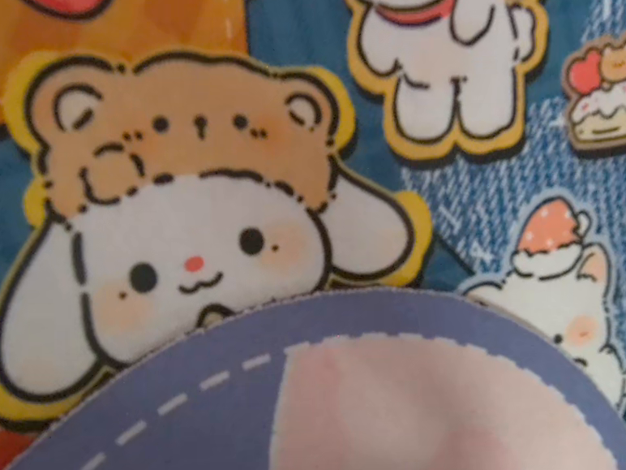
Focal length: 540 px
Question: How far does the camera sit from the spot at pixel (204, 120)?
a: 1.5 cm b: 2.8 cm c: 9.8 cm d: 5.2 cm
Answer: c

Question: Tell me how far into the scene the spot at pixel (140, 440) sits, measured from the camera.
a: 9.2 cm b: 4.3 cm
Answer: a

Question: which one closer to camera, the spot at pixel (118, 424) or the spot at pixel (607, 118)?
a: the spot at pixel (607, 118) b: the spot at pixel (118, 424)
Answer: b

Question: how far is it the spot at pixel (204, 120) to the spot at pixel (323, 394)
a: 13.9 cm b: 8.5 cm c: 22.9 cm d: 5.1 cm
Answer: d

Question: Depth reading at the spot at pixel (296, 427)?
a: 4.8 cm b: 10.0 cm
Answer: b

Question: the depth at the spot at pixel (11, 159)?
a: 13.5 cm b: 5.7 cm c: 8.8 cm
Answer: c

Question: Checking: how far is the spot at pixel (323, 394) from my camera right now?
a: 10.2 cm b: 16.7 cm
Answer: a

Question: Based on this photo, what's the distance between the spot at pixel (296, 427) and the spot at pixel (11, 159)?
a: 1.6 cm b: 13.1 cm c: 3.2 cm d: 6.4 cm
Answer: d

